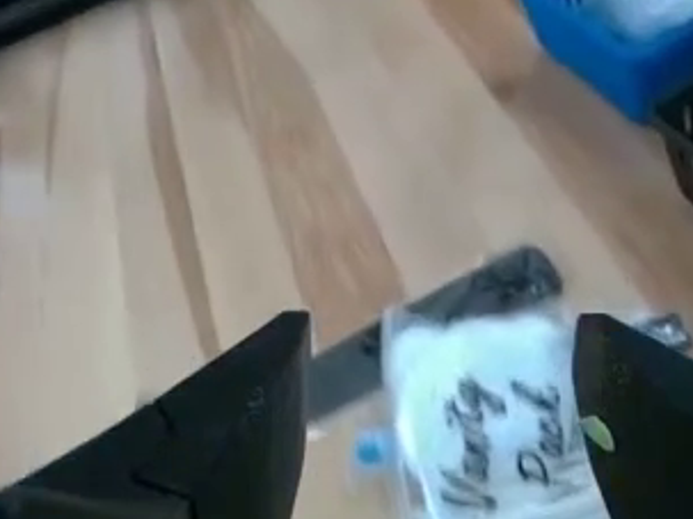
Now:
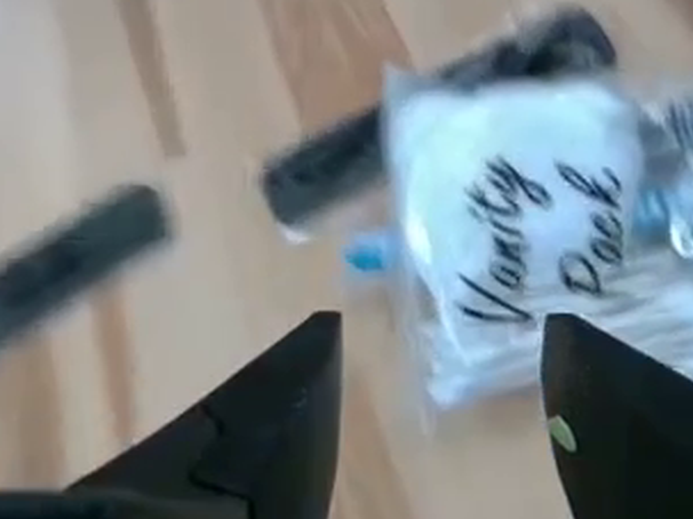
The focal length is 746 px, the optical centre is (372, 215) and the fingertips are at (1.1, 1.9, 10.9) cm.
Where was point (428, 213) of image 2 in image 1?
[416, 419]
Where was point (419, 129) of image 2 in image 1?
[409, 353]
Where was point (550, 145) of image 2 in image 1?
[505, 365]
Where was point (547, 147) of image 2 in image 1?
[503, 367]
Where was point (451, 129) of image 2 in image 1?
[432, 354]
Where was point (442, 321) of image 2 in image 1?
[427, 505]
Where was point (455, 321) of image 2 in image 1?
[436, 505]
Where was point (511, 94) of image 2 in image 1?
[476, 326]
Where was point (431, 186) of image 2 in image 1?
[417, 397]
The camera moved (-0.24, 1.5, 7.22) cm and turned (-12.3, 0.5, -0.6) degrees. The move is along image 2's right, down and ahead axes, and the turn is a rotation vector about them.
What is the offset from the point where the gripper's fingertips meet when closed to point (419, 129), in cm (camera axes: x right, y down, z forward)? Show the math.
Match in image 1: (409, 353)
Lens distortion: small
Without the rotation = (409, 353) rotated by (12.3, -0.5, 0.6) degrees = (401, 192)
Parallax in y = 192 - 129 = 63 px
Pixels from centre = 192 - 215 = -23 px
Depth = (focal length × move down - pixels from centre × move ahead) / parallax = (746 × 1.5 - (-23) × 7.22) / 63 = (1119 - (-166.06)) / 63 = 1285.06 / 63 = 20.4 cm
Right of the camera = (x - centre x) × depth / focal length = (419 - 372) × 20.4 / 746 = 1.3 cm
Down from the camera = (y - centre y) × depth / focal length = (129 - 215) × 20.4 / 746 = -2.4 cm
From the fingertips = (right, down, depth) - fingertips = (1.3, -2.4, 20.4) - (1.1, 1.9, 10.9) = (0.2, -4.3, 9.5) cm
Between the fingers? no
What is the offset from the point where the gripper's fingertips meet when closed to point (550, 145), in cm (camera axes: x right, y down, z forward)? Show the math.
Match in image 1: (505, 365)
Lens distortion: small
Without the rotation = (505, 365) rotated by (12.3, -0.5, 0.6) degrees = (495, 204)
Parallax in y = 204 - 145 = 59 px
Pixels from centre = 204 - 215 = -11 px
Depth = (focal length × move down - pixels from centre × move ahead) / parallax = (746 × 1.5 - (-11) × 7.22) / 59 = (1119 - (-79.42)) / 59 = 1198.42 / 59 = 20.3 cm
Right of the camera = (x - centre x) × depth / focal length = (550 - 372) × 20.3 / 746 = 4.8 cm
Down from the camera = (y - centre y) × depth / focal length = (145 - 215) × 20.3 / 746 = -1.9 cm
From the fingertips = (right, down, depth) - fingertips = (4.8, -1.9, 20.3) - (1.1, 1.9, 10.9) = (3.7, -3.8, 9.4) cm
Between the fingers? no
